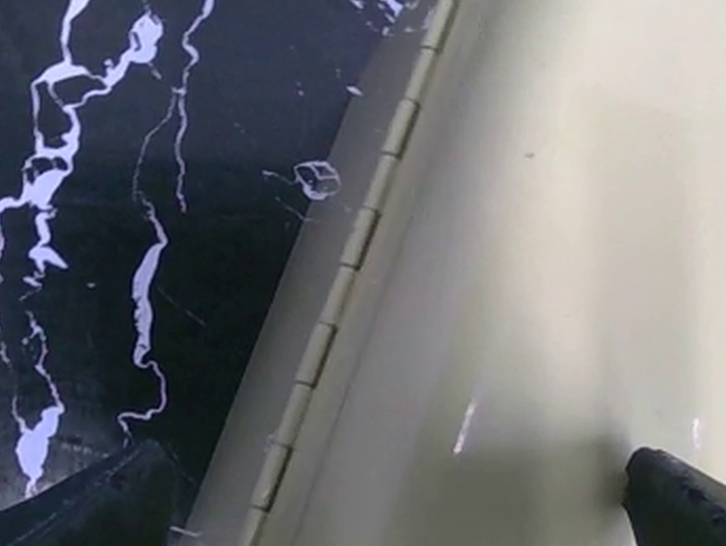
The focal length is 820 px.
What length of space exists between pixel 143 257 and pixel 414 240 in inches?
7.90

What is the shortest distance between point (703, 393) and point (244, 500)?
91 millimetres

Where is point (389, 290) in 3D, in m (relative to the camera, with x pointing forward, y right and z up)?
(0.149, 0.005, -0.003)

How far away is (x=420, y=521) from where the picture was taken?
0.439 feet

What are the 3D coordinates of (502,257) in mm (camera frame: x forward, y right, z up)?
(142, 24, 3)

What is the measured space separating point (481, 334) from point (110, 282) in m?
0.216

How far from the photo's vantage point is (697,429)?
154 mm

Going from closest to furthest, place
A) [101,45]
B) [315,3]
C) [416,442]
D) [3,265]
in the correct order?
[416,442], [3,265], [101,45], [315,3]

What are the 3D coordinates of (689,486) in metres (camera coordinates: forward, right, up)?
(0.118, 0.049, -0.032)

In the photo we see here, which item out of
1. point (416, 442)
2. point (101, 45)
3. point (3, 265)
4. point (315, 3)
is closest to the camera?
point (416, 442)

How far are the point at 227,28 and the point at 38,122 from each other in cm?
8.4

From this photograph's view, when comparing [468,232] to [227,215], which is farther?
[227,215]

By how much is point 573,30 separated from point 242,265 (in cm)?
20.6

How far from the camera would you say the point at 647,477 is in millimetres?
135

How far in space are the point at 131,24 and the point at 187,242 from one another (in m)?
0.090

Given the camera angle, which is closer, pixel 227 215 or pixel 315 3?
pixel 227 215

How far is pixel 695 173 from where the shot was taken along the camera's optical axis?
0.519 ft

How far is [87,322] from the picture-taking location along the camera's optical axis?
0.317 meters

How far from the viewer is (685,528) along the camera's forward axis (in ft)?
0.382

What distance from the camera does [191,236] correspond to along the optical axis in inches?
13.07

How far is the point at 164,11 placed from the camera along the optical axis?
0.345m

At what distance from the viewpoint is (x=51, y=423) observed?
30.7 cm
